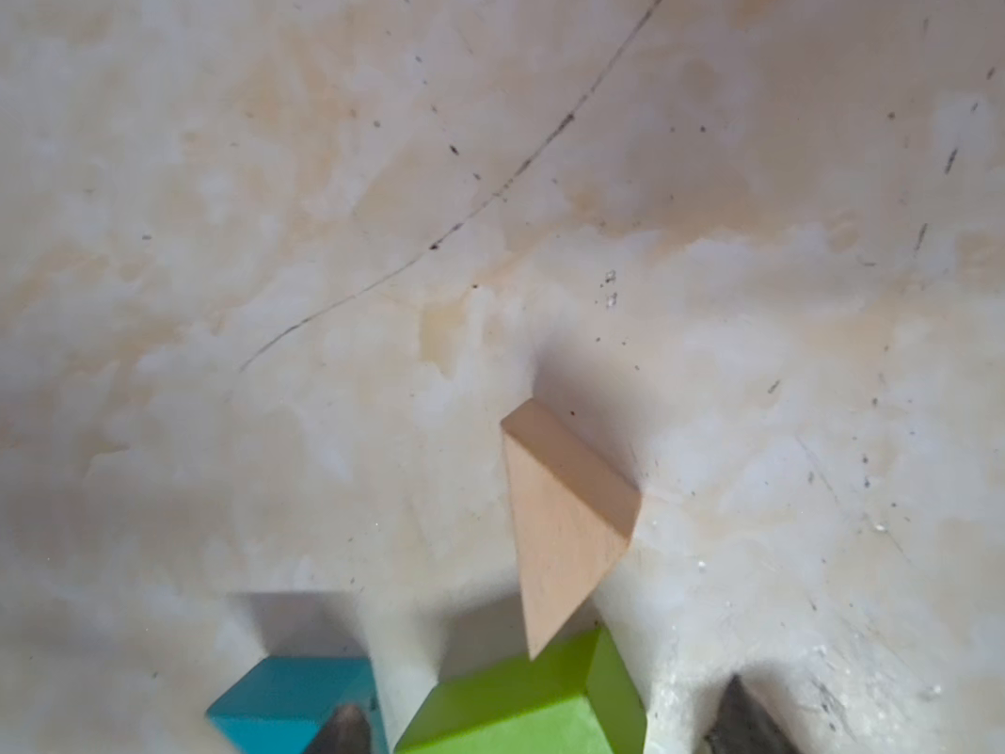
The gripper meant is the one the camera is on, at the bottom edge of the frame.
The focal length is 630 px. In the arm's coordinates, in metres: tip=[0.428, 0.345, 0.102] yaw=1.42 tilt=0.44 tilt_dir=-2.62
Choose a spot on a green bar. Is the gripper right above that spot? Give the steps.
Green bar: at (522, 743)
Where the gripper would land: (615, 579)
Offset right in the image ≈ -0.023 m
Offset up in the image ≈ -0.043 m
Image right, in the arm's axes = (cos(yaw), sin(yaw)) = (cos(1.42), sin(1.42)) = (0.150, 0.989)
Image up, in the arm's axes = (-sin(yaw), cos(yaw)) = (-0.989, 0.150)
Move = offset right * image right + offset up * image up = -0.023 * (0.150, 0.989) + (-0.043) * (-0.989, 0.150) = (0.039, -0.029) m
Target = tip + move = (0.428, 0.345) + (0.039, -0.029) = (0.467, 0.316) m
Length of the move = sqrt(0.039^2 + (-0.029)^2) = 0.049 m
Lined up (within 0.02 m)? 0.049 >= 0.02, so no
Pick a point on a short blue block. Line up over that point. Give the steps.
Short blue block: at (278, 704)
Where the gripper would land: (615, 579)
Offset right in the image ≈ -0.101 m
Offset up in the image ≈ -0.051 m
Image right, in the arm's axes = (cos(yaw), sin(yaw)) = (cos(1.42), sin(1.42)) = (0.150, 0.989)
Image up, in the arm's axes = (-sin(yaw), cos(yaw)) = (-0.989, 0.150)
Move = offset right * image right + offset up * image up = -0.101 * (0.150, 0.989) + (-0.051) * (-0.989, 0.150) = (0.035, -0.108) m
Target = tip + move = (0.428, 0.345) + (0.035, -0.108) = (0.463, 0.237) m
Length of the move = sqrt(0.035^2 + (-0.108)^2) = 0.114 m
Lined up before the move (within 0.02 m)? 0.114 >= 0.02, so no
